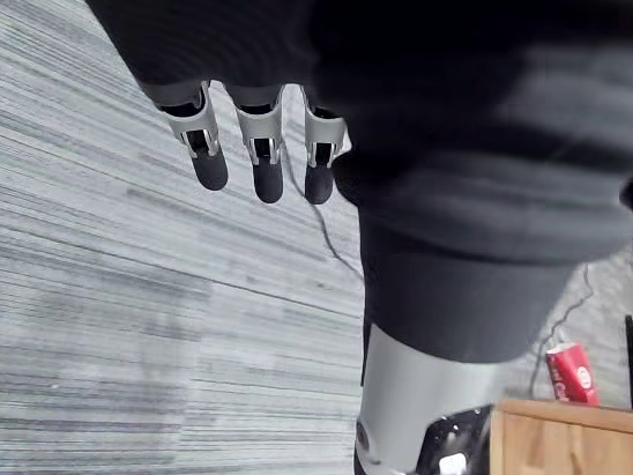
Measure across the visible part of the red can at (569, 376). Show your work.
Real size ~ 14.5 cm
Edge pixels: (551, 381), (589, 372)
Size in pixels = sqrt((589 - 551)**2 + (381 - 372)**2) = 39 px
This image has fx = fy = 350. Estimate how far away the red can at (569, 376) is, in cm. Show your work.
Distance = focal length * real size / size in pixels = 350 * 14.5 / 39 = 130.1 cm
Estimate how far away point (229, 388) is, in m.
0.623
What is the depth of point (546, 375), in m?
1.359
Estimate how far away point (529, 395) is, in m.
1.256
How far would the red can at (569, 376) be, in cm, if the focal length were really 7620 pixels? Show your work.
Distance = focal length * real size / size in pixels = 7620 * 14.5 / 39 = 2833.1 cm
